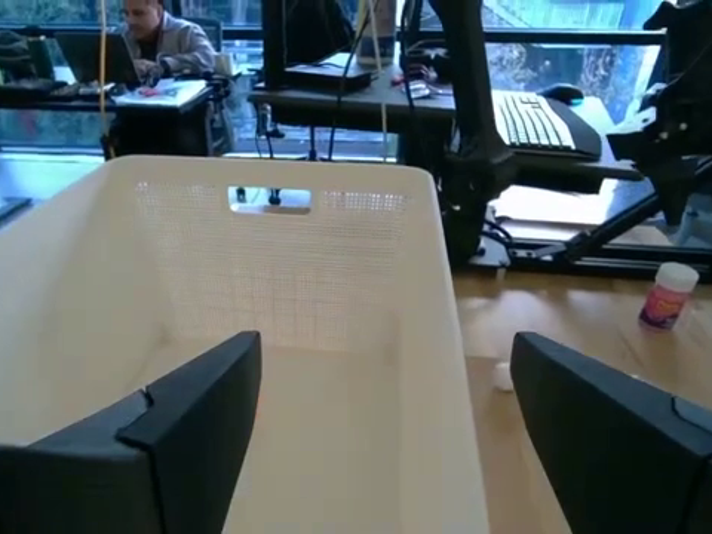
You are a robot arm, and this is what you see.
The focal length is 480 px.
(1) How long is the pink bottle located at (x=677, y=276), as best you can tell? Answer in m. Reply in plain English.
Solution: The span of the pink bottle located at (x=677, y=276) along its longest direction is 0.081 m.
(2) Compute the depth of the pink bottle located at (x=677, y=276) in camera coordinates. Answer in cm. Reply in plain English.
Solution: The depth of the pink bottle located at (x=677, y=276) is 54.6 cm.
